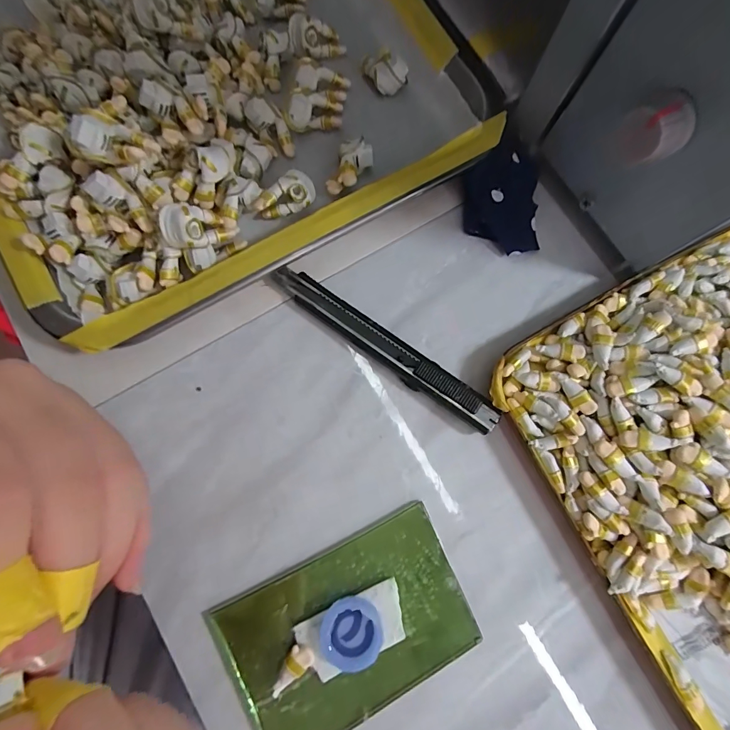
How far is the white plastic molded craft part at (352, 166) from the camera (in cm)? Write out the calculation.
Edges: (371, 145), (327, 192)
True size across the line of sight: about 3.4 cm
Size in pixels = sqrt((371 - 327)^2 + (192 - 145)^2) = 64 px
Focal length: about 390 px
Depth = focal length * true size / size in pixels = 390 * 3.4 / 64 = 20.7 cm
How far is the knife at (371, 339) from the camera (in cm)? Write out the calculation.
Edges: (272, 272), (495, 425)
True size across the line of sight: about 13.8 cm
Size in pixels = sqrt((495 - 272)^2 + (425 - 272)^2) = 270 px
Depth = focal length * true size / size in pixels = 390 * 13.8 / 270 = 19.9 cm
